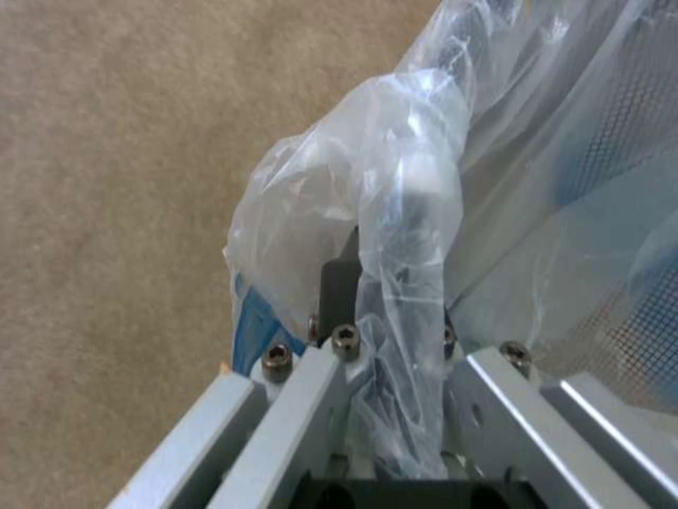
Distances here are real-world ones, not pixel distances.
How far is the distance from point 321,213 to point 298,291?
1.22 inches

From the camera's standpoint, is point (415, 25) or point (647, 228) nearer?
point (647, 228)

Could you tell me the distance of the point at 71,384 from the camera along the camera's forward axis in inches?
12.22

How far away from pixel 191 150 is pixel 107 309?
15.9 centimetres

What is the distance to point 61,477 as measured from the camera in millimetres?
292

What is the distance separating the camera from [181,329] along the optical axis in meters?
0.351

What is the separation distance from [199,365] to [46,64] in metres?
0.304

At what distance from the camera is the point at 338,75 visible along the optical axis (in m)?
0.502

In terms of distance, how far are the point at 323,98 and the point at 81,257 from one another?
1.055ft

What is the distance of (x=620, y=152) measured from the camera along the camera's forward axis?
181 mm

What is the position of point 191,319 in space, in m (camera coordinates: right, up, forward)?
(-0.154, -0.048, 0.356)

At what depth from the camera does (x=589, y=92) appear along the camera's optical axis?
0.171 meters

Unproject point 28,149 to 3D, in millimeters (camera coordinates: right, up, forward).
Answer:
(-318, 83, 348)

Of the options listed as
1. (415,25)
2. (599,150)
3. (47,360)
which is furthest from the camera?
(415,25)

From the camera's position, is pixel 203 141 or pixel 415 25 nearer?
pixel 203 141

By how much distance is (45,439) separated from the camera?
295mm

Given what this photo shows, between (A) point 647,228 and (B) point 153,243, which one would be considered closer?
(A) point 647,228

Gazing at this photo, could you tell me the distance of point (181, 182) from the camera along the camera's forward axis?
0.390 metres

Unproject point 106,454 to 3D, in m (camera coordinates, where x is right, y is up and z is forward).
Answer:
(-0.208, -0.133, 0.305)

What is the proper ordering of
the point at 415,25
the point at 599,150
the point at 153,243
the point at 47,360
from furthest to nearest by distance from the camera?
the point at 415,25, the point at 153,243, the point at 47,360, the point at 599,150

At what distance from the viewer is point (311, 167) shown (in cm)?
14.3

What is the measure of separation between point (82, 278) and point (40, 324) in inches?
1.71

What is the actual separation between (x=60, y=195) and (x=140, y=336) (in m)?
0.138
